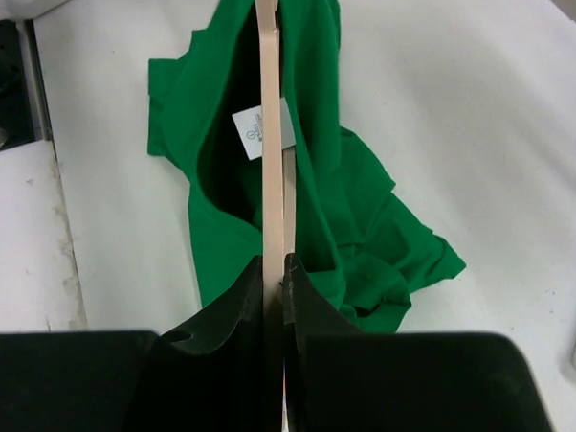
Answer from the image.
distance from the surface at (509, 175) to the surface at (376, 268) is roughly 8.2 inches
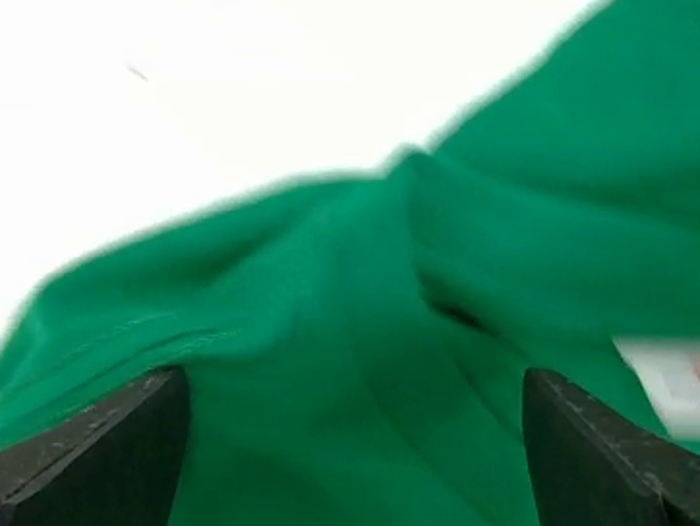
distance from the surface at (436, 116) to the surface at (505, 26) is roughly 1.1 inches
